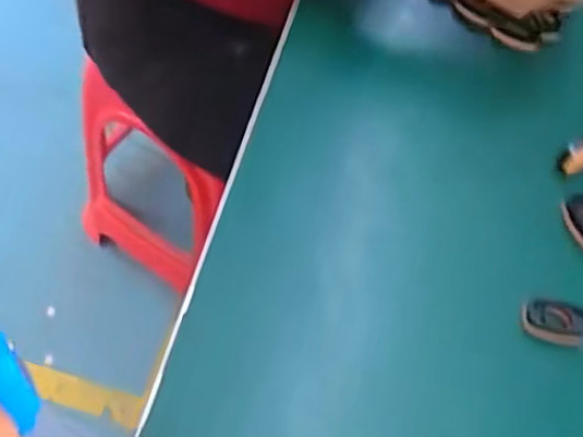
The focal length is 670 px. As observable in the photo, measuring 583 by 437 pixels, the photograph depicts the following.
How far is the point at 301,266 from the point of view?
567 mm

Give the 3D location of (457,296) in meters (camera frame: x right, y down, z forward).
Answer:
(0.123, 0.058, 0.535)

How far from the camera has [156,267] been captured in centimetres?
106.0

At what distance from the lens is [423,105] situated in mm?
522

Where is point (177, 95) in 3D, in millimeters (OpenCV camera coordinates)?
(-112, -120, 638)

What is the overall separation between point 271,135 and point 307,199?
61 millimetres

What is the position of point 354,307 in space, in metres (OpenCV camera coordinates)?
(0.049, 0.071, 0.565)

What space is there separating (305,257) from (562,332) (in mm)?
232

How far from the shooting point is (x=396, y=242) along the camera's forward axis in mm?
554

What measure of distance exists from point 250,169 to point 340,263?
0.354 ft

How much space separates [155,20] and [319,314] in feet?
1.02

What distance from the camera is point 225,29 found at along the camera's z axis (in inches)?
24.34

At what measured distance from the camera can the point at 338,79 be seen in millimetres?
523

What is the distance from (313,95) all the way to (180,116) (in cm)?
18.0

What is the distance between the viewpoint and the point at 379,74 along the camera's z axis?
0.52m

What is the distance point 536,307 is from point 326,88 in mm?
232

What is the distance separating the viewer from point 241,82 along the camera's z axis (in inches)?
23.62

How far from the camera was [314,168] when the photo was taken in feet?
1.82
